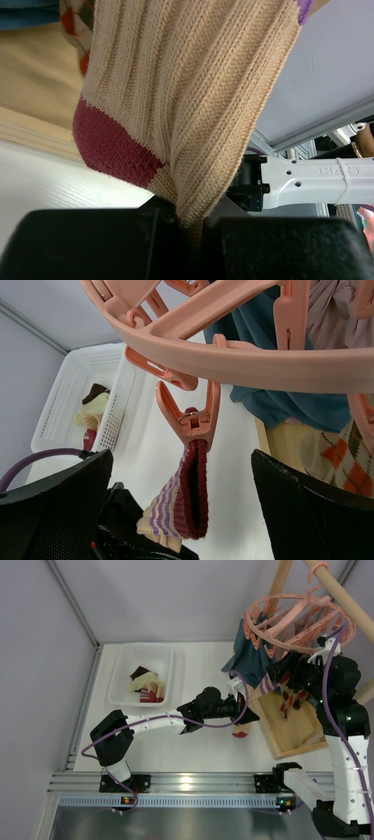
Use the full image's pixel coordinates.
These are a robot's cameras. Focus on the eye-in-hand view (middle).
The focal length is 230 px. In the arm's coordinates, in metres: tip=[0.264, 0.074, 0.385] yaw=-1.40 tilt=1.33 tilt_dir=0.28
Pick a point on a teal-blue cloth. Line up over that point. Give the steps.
Teal-blue cloth: pixel (280, 399)
Where the gripper would land: (257, 504)
Gap right in the image ≈ 0.076 m
Gap up in the image ≈ 0.175 m
Image right, in the arm's axes = (cos(yaw), sin(yaw)) = (cos(-1.40), sin(-1.40)) = (0.170, -0.985)
Image up, in the arm's axes = (-sin(yaw), cos(yaw)) = (0.985, 0.170)
Move = gap right · image right + gap up · image up = 0.076 · (0.170, -0.985) + 0.175 · (0.985, 0.170) = (0.185, -0.045) m
Target = tip + move = (0.264, 0.074) + (0.185, -0.045) = (0.449, 0.029) m
Length of the move = √(0.185² + (-0.045)²) = 0.190 m
Already lined up (within 0.02 m)? 0.190 ≥ 0.02, so no
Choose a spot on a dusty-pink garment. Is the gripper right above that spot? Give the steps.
Dusty-pink garment: pixel (333, 309)
Where the gripper would land: (257, 504)
Gap right in the image ≈ 0.163 m
Gap up in the image ≈ 0.238 m
Image right, in the arm's axes = (cos(yaw), sin(yaw)) = (cos(-1.40), sin(-1.40)) = (0.170, -0.985)
Image up, in the arm's axes = (-sin(yaw), cos(yaw)) = (0.985, 0.170)
Move = gap right · image right + gap up · image up = 0.163 · (0.170, -0.985) + 0.238 · (0.985, 0.170) = (0.262, -0.120) m
Target = tip + move = (0.264, 0.074) + (0.262, -0.120) = (0.526, -0.046) m
Length of the move = √(0.262² + (-0.120)²) = 0.288 m
Lined up (within 0.02 m)? 0.288 ≥ 0.02, so no
